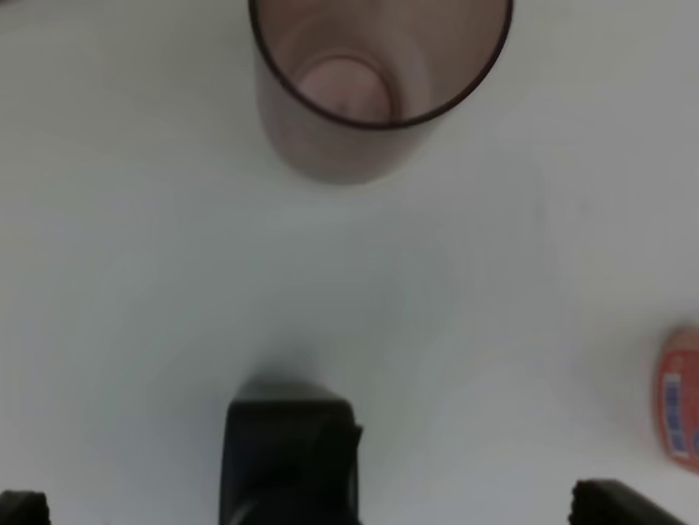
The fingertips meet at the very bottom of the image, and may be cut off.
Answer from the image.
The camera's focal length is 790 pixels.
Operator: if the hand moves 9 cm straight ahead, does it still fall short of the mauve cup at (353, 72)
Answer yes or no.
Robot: yes
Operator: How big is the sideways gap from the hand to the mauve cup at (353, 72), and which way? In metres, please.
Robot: right 0.020 m
